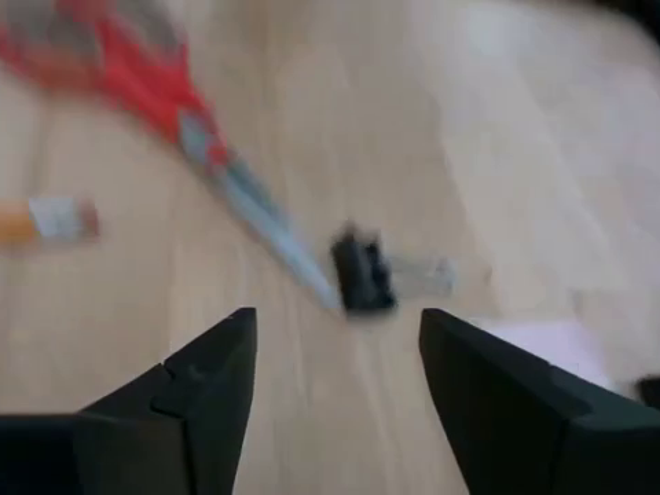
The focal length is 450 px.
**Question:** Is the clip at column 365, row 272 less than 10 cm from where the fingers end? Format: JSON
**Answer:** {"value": true}

